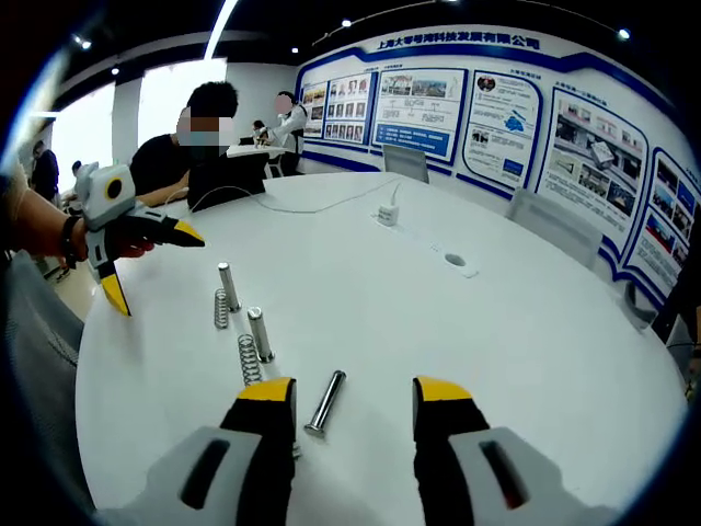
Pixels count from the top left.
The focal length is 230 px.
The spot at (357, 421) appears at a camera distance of 0.15 m.
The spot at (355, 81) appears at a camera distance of 2.41 m.
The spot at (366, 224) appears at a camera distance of 0.47 m.
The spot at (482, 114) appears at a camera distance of 1.45 m.
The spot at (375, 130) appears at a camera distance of 2.50 m.
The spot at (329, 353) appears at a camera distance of 0.20 m.
